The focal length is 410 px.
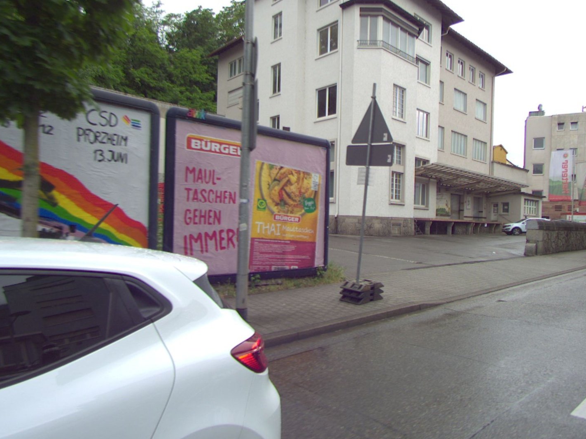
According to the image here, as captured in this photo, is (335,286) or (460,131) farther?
(460,131)

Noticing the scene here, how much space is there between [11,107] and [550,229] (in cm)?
2199

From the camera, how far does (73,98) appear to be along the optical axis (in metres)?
4.06

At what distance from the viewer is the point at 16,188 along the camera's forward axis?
522 cm

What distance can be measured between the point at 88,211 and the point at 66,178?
0.52 meters

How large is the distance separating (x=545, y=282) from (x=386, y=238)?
12145mm

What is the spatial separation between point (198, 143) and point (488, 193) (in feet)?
146

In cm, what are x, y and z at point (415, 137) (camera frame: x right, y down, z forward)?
(854, -548, 2855)

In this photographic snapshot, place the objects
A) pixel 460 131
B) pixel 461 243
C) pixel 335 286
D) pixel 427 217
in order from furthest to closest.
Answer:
pixel 460 131
pixel 427 217
pixel 461 243
pixel 335 286

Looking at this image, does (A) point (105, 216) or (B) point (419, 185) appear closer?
(A) point (105, 216)

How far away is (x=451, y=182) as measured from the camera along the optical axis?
37.7 metres

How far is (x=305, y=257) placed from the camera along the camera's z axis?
28.3 feet

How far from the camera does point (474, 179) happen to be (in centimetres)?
3697

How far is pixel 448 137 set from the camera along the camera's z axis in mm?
38956

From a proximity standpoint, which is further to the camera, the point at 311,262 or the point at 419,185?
the point at 419,185

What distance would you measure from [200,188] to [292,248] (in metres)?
2.39

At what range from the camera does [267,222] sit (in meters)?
7.96

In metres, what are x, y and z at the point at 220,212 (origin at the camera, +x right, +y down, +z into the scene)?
(-1.29, -0.12, 7.27)

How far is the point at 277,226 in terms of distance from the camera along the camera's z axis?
26.7ft

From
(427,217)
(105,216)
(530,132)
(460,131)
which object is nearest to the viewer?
(105,216)

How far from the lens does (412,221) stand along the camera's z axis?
28361 millimetres

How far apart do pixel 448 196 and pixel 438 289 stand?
32161mm

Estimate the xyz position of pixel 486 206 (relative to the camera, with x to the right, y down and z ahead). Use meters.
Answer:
(21.02, -1.39, 44.65)
